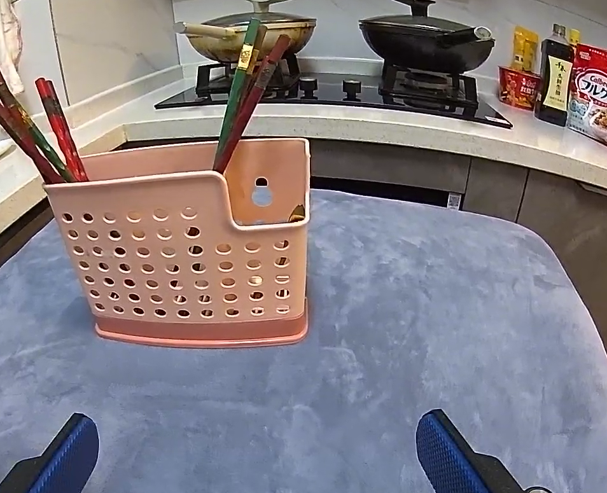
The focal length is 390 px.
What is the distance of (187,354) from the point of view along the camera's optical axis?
292 millimetres

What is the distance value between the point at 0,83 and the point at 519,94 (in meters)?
1.11

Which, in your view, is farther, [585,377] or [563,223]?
[563,223]

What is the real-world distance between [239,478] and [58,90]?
2.800 feet

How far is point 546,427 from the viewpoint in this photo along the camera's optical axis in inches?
9.18

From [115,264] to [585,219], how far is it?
0.82 meters

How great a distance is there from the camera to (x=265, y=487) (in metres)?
0.20

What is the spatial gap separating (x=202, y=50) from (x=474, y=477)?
0.97 metres

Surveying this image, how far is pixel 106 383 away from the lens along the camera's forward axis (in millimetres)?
261

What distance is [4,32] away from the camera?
0.60 meters

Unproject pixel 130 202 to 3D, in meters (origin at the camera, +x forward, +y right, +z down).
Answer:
(0.232, -0.108, -0.030)

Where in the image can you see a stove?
(338, 91)

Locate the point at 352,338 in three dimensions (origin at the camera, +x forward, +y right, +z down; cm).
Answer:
(30.9, 4.0, 7.3)

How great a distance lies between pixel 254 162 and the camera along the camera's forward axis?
28.5 cm

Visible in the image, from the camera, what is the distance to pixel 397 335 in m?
0.31

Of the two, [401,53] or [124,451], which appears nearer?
[124,451]

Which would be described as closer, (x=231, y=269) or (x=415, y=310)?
(x=231, y=269)

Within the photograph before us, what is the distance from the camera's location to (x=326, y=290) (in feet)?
1.18
